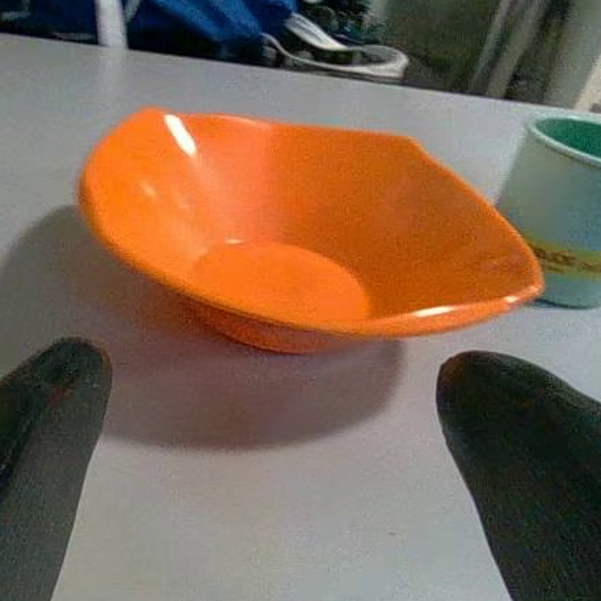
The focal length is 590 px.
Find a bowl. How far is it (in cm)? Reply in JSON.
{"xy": [312, 232], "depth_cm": 31.3}
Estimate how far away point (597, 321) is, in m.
0.31
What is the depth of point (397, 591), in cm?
16.8
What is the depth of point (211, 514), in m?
0.18
